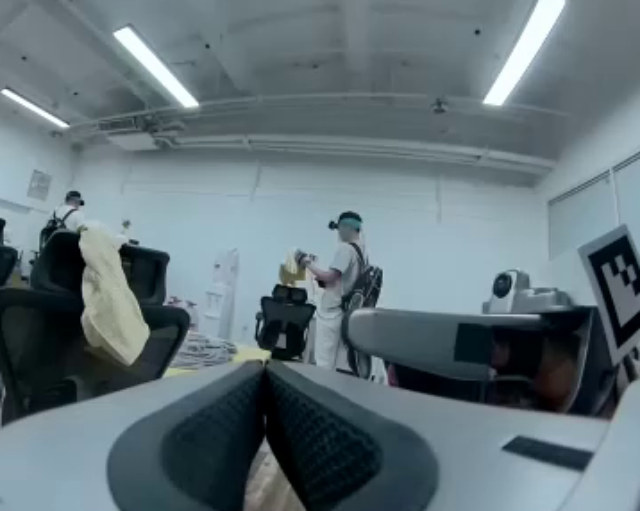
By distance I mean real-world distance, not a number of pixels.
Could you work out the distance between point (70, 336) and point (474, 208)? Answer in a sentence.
That's roughly 4.1 m.
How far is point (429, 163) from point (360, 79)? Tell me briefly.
Around 1.5 m.
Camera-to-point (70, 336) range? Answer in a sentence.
It's 0.5 m away.
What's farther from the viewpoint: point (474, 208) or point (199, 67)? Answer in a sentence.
Point (474, 208) sits farther back.
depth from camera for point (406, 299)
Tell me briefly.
Depth: 3.5 m.
